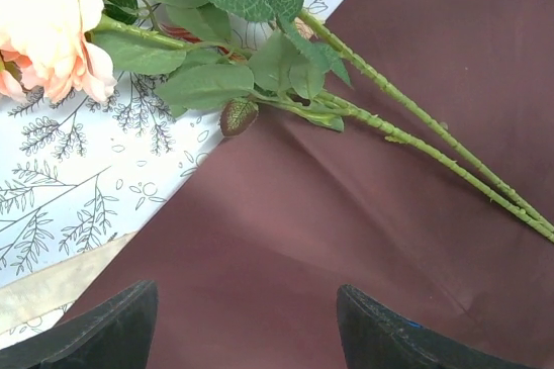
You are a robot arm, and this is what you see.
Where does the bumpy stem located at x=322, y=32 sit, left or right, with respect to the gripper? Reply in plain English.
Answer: Easy: right.
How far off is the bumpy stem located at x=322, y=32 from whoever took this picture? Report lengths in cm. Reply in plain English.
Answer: The depth is 21.5 cm.
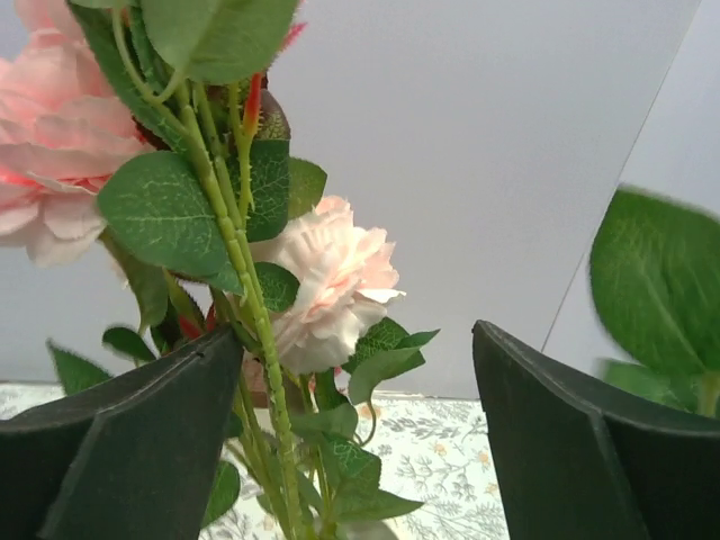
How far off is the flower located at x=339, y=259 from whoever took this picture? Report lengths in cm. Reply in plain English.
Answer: The depth is 14.5 cm.
